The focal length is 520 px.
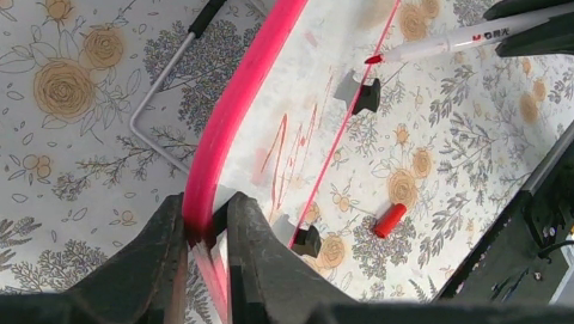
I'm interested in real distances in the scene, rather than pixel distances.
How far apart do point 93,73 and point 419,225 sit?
34.1cm

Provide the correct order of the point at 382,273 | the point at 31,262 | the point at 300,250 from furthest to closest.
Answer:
1. the point at 382,273
2. the point at 300,250
3. the point at 31,262

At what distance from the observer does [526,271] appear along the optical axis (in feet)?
2.050

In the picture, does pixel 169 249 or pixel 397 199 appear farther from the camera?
pixel 397 199

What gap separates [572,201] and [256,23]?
1.554 feet

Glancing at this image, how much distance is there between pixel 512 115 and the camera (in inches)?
25.41

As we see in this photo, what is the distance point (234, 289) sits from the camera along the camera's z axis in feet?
0.295

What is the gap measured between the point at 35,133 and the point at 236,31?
0.577ft

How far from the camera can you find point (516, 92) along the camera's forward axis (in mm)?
656

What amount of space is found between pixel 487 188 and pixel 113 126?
0.431 metres

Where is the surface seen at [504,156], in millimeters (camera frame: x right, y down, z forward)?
(246, -8, 625)

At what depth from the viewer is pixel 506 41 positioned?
23.1 centimetres

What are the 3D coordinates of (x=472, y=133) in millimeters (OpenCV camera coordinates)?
(201, -32, 592)

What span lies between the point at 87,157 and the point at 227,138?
9.26 inches

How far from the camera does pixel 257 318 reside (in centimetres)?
6.4

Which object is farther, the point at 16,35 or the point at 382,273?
the point at 382,273

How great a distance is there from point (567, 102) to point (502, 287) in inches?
11.47

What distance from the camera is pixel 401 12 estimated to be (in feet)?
1.747

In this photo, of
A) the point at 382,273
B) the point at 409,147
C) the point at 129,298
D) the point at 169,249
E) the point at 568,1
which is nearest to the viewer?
the point at 129,298

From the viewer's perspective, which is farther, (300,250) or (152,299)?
(300,250)

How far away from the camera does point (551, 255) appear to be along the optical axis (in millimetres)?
661

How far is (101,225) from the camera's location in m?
0.323

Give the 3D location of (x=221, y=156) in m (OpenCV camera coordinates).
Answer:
(-0.015, -0.001, 0.116)
